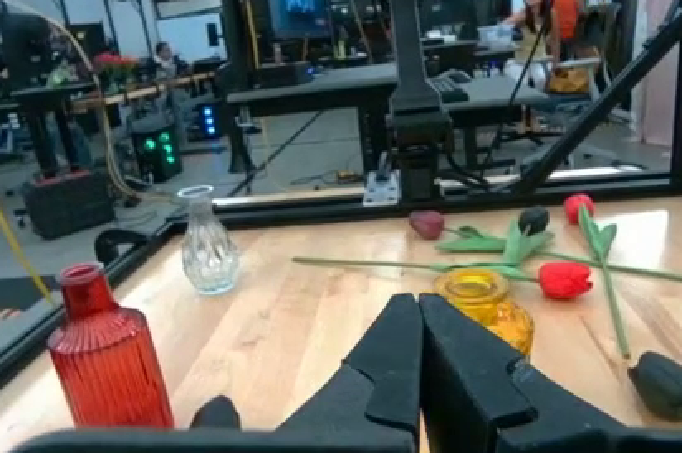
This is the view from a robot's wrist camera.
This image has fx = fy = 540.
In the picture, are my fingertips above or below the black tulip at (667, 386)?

above

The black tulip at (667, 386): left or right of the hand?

right

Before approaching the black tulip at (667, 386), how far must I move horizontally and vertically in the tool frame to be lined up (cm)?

17.2 cm right and 14.2 cm down

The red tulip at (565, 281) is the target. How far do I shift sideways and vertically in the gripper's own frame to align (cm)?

16.5 cm right and 14.9 cm down

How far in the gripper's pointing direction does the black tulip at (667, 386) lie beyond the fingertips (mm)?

178 mm

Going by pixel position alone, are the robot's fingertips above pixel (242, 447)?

yes

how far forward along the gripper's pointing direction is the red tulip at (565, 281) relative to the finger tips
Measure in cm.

34.3 cm

